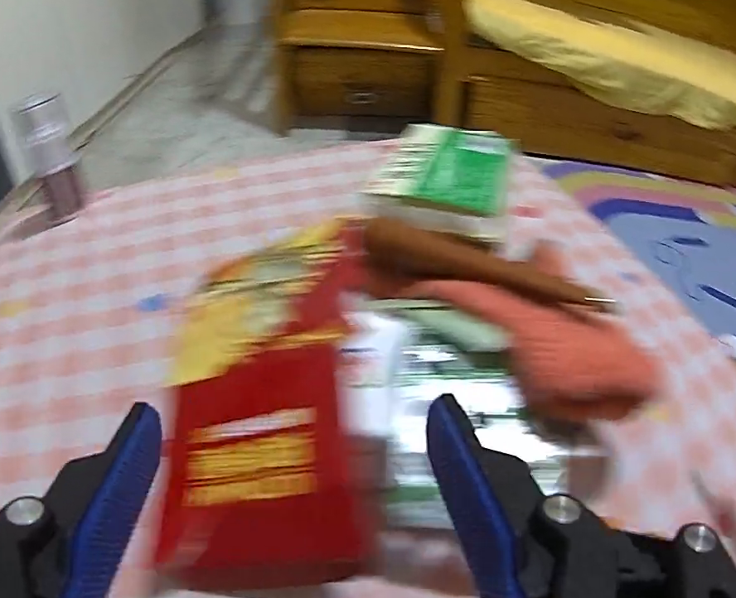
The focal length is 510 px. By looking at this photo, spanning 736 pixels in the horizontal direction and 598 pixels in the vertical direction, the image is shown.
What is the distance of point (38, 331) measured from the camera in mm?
246

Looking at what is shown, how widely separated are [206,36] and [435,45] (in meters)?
1.486

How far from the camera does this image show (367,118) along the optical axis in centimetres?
143.9

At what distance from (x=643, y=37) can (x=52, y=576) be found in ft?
5.838

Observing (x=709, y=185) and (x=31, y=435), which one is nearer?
(x=31, y=435)

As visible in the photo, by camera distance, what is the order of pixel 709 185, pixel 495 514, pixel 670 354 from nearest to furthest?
pixel 495 514 → pixel 670 354 → pixel 709 185

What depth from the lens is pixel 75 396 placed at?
0.218m

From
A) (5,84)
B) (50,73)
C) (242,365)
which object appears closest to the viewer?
(242,365)

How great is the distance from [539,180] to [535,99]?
0.974 metres

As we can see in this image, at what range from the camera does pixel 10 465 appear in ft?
0.605

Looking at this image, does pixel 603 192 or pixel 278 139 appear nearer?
pixel 603 192

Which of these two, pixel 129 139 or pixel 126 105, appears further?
pixel 126 105

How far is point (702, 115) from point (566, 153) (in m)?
0.452

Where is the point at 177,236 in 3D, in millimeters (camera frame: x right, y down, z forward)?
(-123, -41, 316)

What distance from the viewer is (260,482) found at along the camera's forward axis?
160 millimetres

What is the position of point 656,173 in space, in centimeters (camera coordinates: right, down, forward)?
(87.9, -36.3, 133.1)

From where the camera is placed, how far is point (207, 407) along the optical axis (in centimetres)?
18.7

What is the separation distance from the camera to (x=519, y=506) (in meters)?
0.079

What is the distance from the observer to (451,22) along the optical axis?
111.5 cm

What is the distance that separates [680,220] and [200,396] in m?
1.343

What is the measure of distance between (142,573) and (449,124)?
1.315 metres

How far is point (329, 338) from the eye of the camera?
19.2 cm

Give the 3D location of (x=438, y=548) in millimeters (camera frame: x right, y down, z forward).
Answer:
(30, 96, 180)
